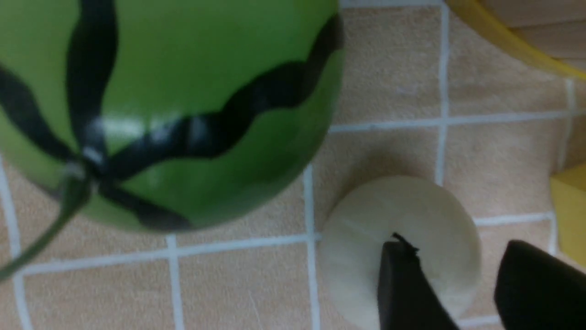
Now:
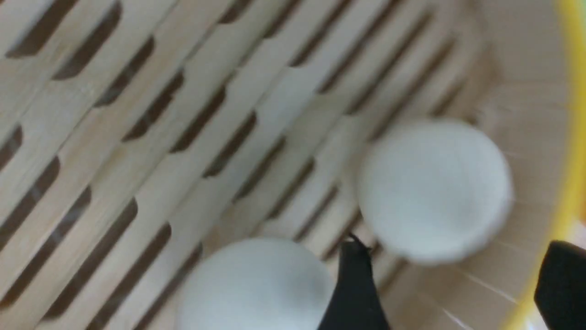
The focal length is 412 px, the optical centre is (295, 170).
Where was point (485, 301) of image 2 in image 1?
out of view
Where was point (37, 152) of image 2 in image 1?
out of view
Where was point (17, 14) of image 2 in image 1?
out of view
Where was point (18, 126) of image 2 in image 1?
out of view
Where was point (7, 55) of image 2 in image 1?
out of view
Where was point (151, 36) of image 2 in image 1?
out of view
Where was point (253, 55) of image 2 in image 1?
out of view
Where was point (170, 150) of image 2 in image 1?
out of view
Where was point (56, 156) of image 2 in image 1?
out of view
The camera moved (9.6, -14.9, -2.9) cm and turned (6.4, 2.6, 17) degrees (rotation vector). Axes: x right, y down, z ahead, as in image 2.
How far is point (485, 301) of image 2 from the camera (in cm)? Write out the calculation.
Same point in image 1: out of view, so can't triangulate
Estimated depth ≈ 15.5 cm
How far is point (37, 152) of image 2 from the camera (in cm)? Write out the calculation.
Same point in image 1: out of view, so can't triangulate
Estimated depth ≈ 13.4 cm
